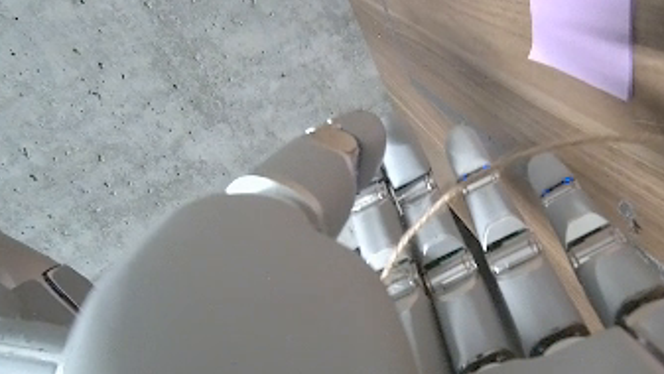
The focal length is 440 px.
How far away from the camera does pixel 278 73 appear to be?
2.694 ft

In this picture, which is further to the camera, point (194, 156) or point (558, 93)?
point (194, 156)

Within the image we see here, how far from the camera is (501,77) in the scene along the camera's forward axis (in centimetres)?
33.3

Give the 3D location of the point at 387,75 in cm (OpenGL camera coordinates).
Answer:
(10.0, 16.9, -77.1)

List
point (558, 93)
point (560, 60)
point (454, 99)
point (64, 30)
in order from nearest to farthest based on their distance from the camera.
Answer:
point (560, 60) < point (558, 93) < point (454, 99) < point (64, 30)

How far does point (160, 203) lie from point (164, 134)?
0.117 meters

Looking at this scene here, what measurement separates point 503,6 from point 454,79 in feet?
0.540

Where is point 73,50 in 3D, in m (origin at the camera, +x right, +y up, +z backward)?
(-0.348, 0.168, -0.759)

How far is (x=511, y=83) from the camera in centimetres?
32.1

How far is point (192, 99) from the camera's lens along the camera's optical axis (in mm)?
811

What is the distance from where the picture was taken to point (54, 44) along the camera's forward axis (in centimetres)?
75.2

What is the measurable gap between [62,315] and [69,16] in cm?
58.3

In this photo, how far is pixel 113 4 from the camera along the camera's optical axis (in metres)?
0.746

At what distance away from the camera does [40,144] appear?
2.622ft

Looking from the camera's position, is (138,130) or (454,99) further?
(138,130)

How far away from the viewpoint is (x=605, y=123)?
0.223 meters

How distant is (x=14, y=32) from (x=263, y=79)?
31.3 centimetres

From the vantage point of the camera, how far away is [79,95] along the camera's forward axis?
0.783 meters

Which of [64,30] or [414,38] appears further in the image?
[64,30]

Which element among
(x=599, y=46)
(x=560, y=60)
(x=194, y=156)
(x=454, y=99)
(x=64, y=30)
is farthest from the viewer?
(x=194, y=156)

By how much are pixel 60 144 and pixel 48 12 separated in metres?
0.173

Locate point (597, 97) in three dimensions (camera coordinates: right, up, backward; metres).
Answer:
(0.143, 0.046, -0.220)

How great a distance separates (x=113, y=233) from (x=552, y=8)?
0.824 metres
